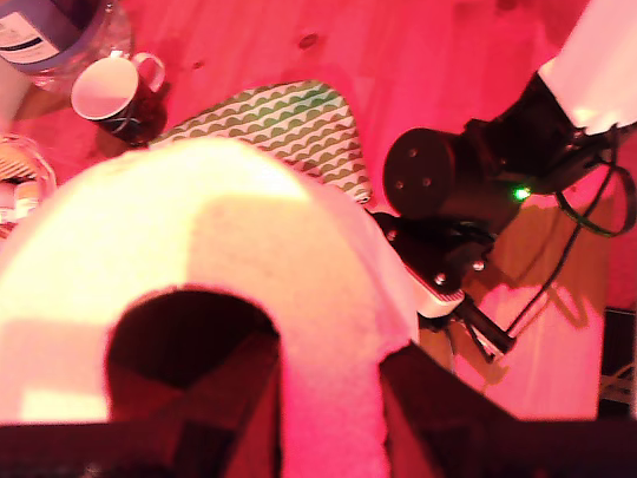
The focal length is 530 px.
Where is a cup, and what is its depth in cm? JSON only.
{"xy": [112, 95], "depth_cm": 61.4}
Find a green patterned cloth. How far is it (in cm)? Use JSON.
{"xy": [301, 123], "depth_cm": 58.1}
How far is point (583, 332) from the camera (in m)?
0.463
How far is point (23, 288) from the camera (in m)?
0.102
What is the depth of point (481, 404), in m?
0.083
